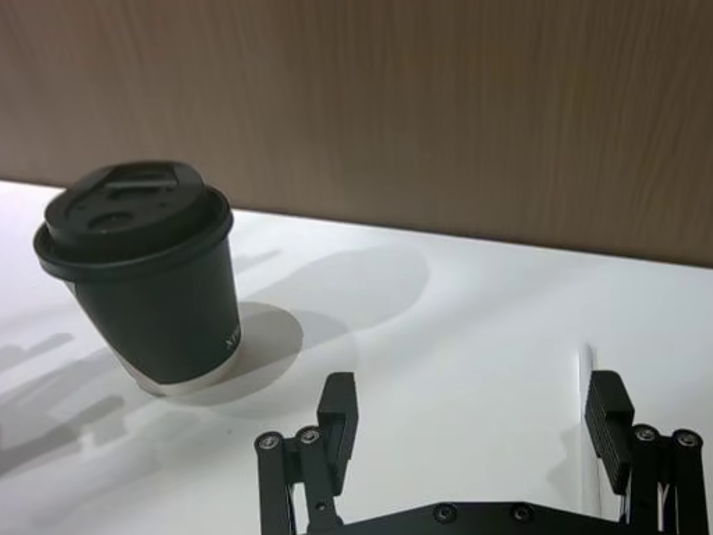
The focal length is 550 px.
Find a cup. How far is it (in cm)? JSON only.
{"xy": [144, 273], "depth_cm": 24.2}
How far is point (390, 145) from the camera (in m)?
0.403
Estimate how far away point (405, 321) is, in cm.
35.4
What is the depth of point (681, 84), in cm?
32.9
